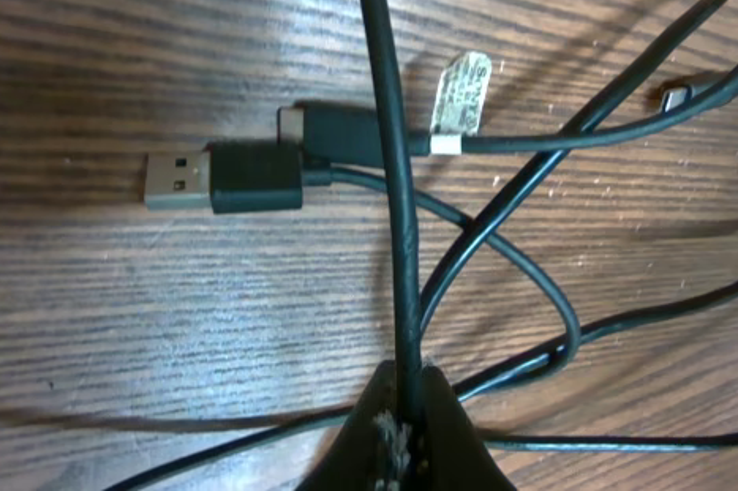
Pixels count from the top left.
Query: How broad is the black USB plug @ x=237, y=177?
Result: 1.5 centimetres
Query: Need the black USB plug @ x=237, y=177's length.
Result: 3.1 centimetres
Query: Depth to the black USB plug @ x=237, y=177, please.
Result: 10.2 centimetres
